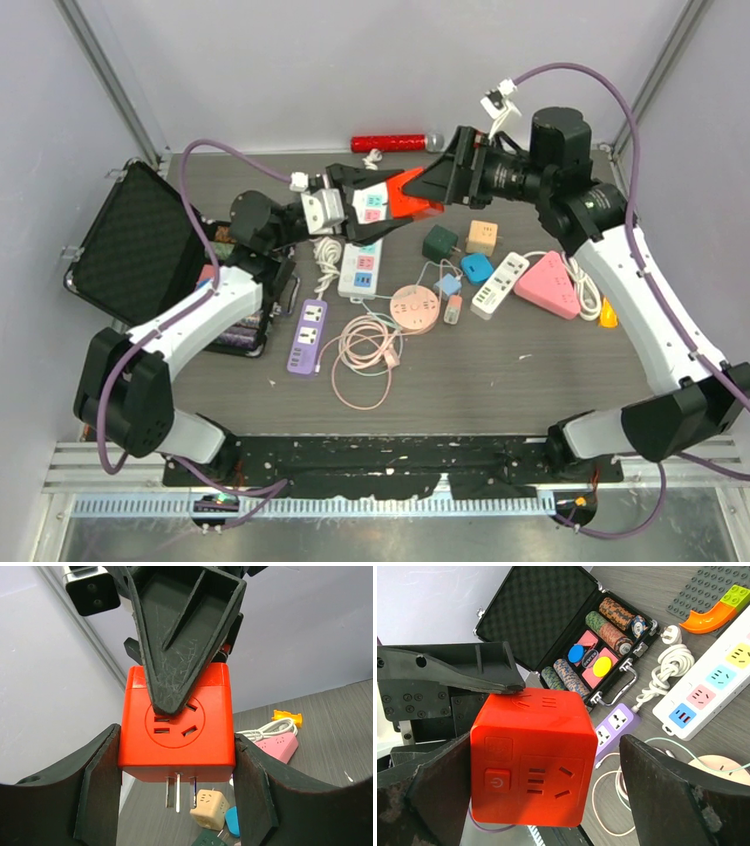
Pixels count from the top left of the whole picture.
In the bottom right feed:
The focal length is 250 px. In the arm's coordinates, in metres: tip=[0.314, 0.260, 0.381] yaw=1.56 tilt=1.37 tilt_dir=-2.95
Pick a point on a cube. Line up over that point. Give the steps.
Cube: at (531, 759)
Spot straight below the gripper: (550, 735)
Gap right in the image ≈ 0.012 m (as if seen from straight overhead; perspective puts the point's pixel left of the landing spot)
Gap up in the image ≈ -0.019 m
Image right, in the arm's axes = (cos(yaw), sin(yaw)) = (cos(1.56), sin(1.56)) = (0.011, 1.000)
Image up, in the arm's axes = (-sin(yaw), cos(yaw)) = (-1.000, 0.011)
Move = gap right × image right + gap up × image up = 0.012 × (0.011, 1.000) + (-0.019) × (-1.000, 0.011) = (0.019, 0.012) m
New position = tip + move = (0.314, 0.260) + (0.019, 0.012) = (0.333, 0.272) m
Length of the move = √(0.019² + 0.012²) = 0.022 m
Lined up already (within 0.02 m)? 0.022 ≥ 0.02, so no
